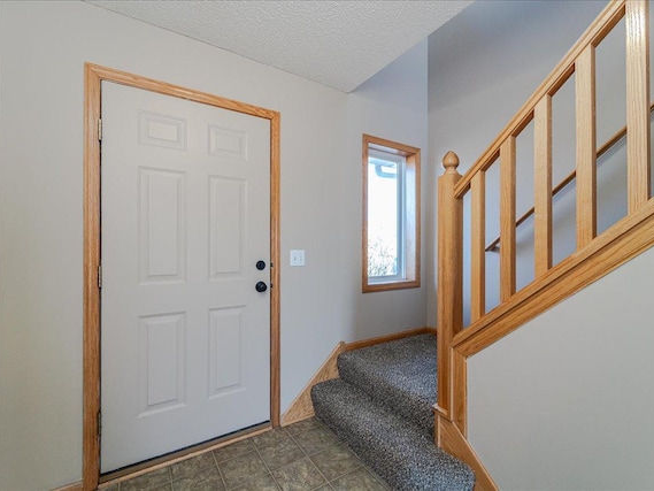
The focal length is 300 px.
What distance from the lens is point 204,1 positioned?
1.45 meters

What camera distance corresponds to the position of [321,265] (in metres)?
2.18

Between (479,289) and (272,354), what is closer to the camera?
(479,289)

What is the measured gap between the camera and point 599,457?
0.98 m

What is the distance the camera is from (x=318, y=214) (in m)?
2.16

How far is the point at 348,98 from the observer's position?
234 centimetres

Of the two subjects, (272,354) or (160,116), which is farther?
(272,354)

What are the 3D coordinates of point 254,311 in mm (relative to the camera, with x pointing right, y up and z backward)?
(-463, -420, -1898)

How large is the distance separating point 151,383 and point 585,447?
1928mm

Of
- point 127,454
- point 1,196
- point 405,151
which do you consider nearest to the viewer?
point 1,196

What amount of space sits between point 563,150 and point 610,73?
1.58 feet

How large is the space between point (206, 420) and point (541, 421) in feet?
5.54

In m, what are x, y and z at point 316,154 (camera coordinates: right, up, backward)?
(-0.08, 0.66, -2.15)

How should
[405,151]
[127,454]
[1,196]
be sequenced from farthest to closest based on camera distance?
[405,151]
[127,454]
[1,196]

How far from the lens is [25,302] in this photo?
1326 mm

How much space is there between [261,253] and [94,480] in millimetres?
1374

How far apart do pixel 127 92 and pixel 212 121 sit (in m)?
0.42

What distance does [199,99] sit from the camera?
1718mm

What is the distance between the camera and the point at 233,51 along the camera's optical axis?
1.81m

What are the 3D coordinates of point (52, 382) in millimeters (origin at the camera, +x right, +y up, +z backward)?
(-1268, -632, -1374)

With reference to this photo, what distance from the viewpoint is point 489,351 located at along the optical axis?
1.29 metres

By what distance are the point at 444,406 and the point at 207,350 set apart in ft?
4.35

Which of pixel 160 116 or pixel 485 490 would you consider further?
pixel 160 116
